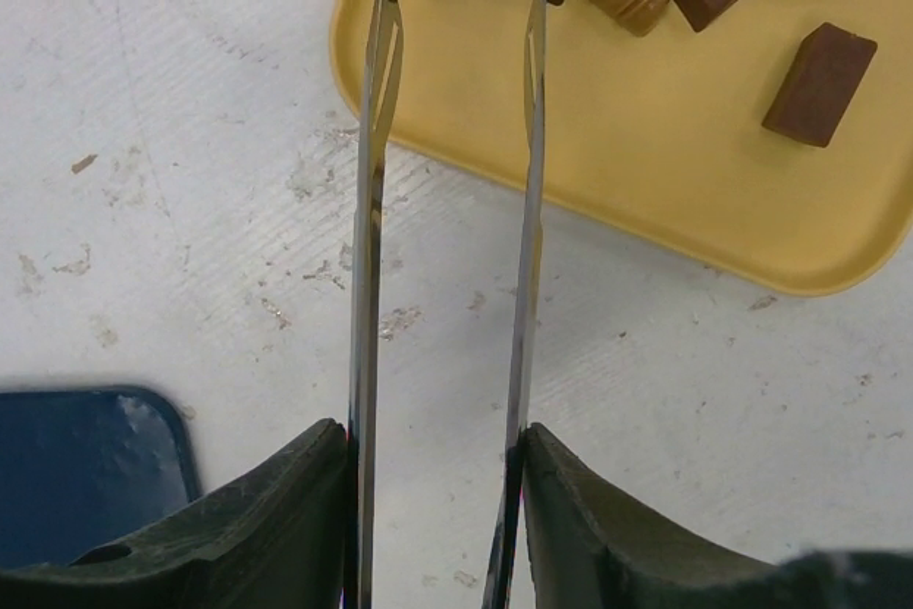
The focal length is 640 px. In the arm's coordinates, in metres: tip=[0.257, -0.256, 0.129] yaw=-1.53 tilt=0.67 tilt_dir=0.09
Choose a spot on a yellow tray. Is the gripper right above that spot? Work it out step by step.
Yellow tray: pixel (667, 165)
Where the gripper would land: (457, 339)
Gap right in the image ≈ 0.079 m
Gap up in the image ≈ 0.069 m
Image right, in the arm's axes = (cos(yaw), sin(yaw)) = (cos(-1.53), sin(-1.53)) = (0.041, -0.999)
Image up, in the arm's axes = (-sin(yaw), cos(yaw)) = (0.999, 0.041)
Move = gap right × image right + gap up × image up = 0.079 × (0.041, -0.999) + 0.069 × (0.999, 0.041) = (0.072, -0.076) m
Goal = tip + move = (0.257, -0.256) + (0.072, -0.076) = (0.329, -0.332) m
Length of the move = √(0.072² + (-0.076)²) = 0.105 m
Lined up (within 0.02 m)? 0.105 ≥ 0.02, so no
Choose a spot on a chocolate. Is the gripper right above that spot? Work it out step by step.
Chocolate: pixel (835, 52)
Where the gripper would land: (457, 339)
Gap right in the image ≈ 0.128 m
Gap up in the image ≈ 0.105 m
Image right, in the arm's axes = (cos(yaw), sin(yaw)) = (cos(-1.53), sin(-1.53)) = (0.041, -0.999)
Image up, in the arm's axes = (-sin(yaw), cos(yaw)) = (0.999, 0.041)
Move = gap right × image right + gap up × image up = 0.128 × (0.041, -0.999) + 0.105 × (0.999, 0.041) = (0.110, -0.124) m
Goal = tip + move = (0.257, -0.256) + (0.110, -0.124) = (0.367, -0.380) m
Length of the move = √(0.110² + (-0.124)²) = 0.166 m
Lined up (within 0.02 m)? 0.166 ≥ 0.02, so no
